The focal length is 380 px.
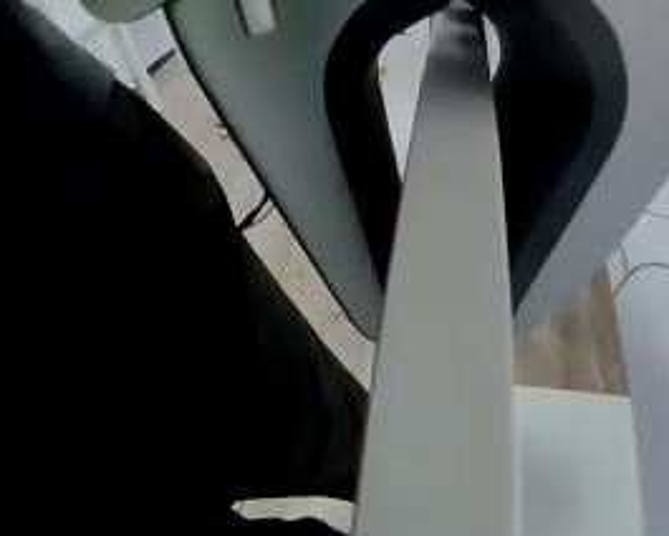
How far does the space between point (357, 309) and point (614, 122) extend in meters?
0.07

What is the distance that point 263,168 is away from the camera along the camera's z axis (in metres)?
0.08

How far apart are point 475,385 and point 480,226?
0.04 m

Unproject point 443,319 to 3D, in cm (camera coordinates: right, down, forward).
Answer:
(1.8, 0.8, 6.1)

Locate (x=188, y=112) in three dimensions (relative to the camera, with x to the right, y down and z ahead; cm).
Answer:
(-91.9, -97.9, 244.3)

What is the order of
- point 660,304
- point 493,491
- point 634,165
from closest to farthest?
1. point 493,491
2. point 634,165
3. point 660,304

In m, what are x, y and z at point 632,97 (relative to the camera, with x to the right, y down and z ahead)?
(0.052, -0.036, 0.058)

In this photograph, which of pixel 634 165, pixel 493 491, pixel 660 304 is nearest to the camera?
pixel 493 491

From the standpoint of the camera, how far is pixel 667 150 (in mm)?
62

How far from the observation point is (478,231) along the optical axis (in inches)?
2.90

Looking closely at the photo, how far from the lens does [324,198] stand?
3.25 inches

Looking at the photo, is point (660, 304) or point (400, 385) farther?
point (660, 304)

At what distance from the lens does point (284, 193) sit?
0.275 feet

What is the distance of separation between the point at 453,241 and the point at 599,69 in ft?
0.14

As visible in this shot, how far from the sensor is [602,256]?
7.9 centimetres

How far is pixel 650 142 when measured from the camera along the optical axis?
0.06m

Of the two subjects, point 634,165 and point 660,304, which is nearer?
point 634,165

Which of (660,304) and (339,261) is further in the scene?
(660,304)

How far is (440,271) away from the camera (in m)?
0.07

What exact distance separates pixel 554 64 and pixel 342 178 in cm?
5.4

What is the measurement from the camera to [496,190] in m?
0.08

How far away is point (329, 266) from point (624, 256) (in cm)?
21.3

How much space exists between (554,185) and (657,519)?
153mm
